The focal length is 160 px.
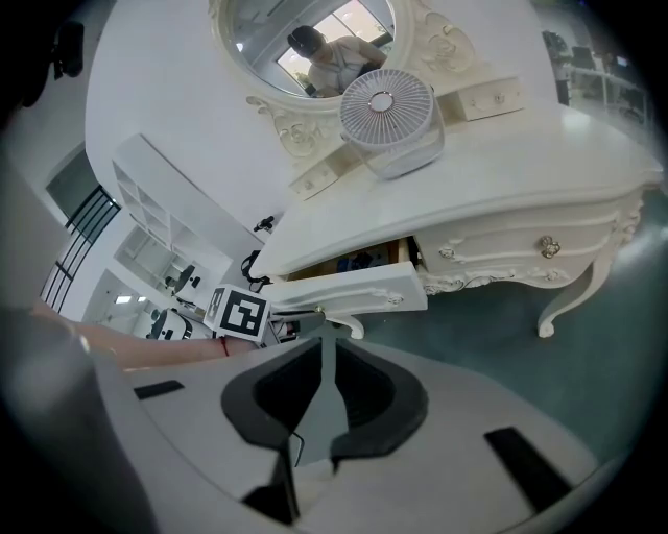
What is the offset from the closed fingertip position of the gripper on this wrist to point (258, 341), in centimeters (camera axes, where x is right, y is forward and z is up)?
(-9.3, 8.3, -5.2)

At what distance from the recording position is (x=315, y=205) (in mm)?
441

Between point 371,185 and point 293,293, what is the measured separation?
277 millimetres

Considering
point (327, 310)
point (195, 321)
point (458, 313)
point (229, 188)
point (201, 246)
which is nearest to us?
point (327, 310)

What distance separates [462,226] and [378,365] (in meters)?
0.208

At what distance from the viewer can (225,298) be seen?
18.2 cm

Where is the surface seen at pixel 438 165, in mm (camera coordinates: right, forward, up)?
(173, 203, 161)

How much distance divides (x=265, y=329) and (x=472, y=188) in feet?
1.076

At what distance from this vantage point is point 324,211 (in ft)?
1.248

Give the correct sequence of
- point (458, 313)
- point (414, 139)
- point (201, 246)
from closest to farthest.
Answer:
point (414, 139)
point (458, 313)
point (201, 246)

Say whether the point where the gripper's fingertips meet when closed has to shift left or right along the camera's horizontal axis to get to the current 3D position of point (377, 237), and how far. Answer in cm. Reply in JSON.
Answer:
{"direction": "right", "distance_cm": 7.1}

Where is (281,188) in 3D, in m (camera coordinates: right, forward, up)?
(-0.246, 0.698, 0.365)

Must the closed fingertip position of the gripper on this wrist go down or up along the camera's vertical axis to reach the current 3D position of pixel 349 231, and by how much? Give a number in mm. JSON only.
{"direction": "up", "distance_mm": 107}

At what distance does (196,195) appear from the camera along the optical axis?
0.802 m

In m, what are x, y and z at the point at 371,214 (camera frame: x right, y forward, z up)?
(0.062, 0.243, 0.080)

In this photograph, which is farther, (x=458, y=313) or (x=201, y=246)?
(x=201, y=246)

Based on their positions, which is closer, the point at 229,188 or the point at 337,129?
the point at 337,129

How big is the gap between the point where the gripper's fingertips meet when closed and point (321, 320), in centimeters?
20.0

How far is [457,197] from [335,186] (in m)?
0.357

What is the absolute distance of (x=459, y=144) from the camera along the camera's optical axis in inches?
7.82

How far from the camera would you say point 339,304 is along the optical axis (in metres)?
0.293

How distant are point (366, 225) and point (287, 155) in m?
0.551

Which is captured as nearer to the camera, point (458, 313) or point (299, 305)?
point (299, 305)

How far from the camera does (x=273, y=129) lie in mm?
472

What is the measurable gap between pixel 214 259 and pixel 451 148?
1.854 meters

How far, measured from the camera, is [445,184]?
6.91 inches

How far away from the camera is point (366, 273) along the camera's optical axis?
0.727ft
